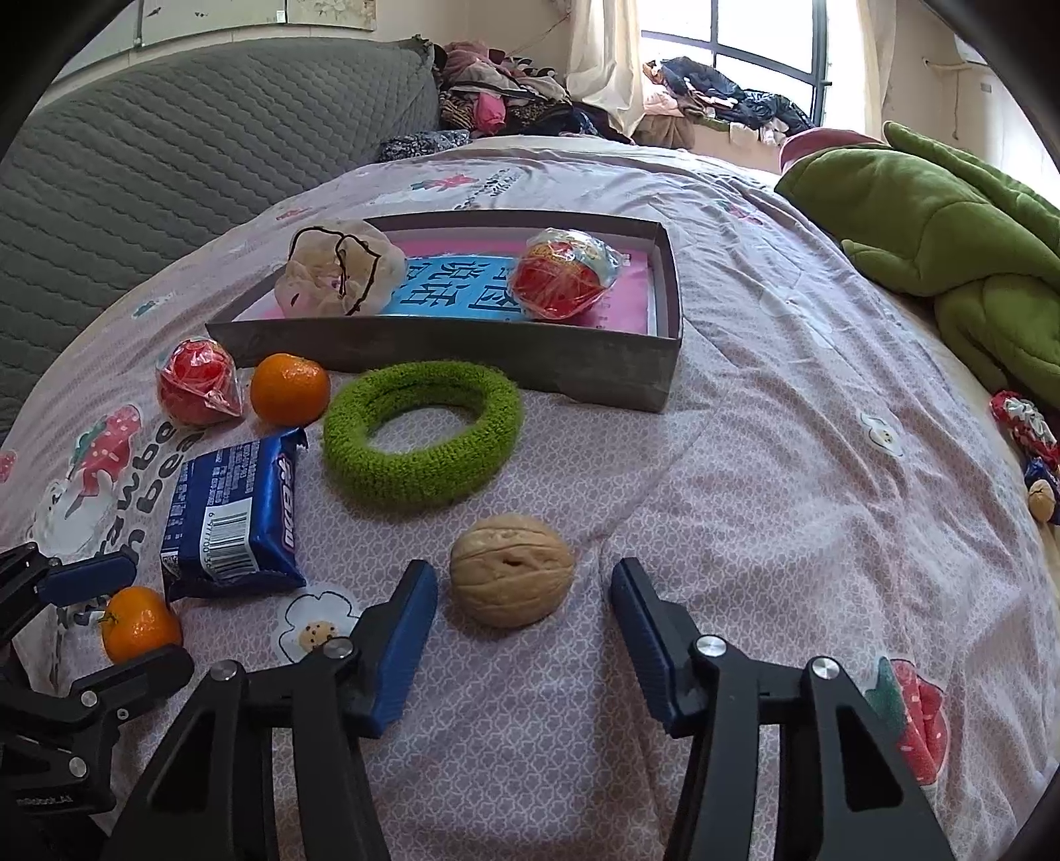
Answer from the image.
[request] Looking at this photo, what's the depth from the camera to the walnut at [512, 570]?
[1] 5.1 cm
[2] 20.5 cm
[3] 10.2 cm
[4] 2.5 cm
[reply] [3]
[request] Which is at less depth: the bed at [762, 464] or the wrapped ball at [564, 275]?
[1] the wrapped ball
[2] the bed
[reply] [2]
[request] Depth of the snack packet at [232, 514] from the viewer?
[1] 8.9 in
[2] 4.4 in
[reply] [2]
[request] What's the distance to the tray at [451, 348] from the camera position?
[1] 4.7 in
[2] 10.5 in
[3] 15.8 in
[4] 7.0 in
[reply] [4]
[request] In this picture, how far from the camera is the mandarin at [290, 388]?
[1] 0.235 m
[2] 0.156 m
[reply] [2]
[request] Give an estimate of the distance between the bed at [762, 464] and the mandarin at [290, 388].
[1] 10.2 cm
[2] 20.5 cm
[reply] [2]
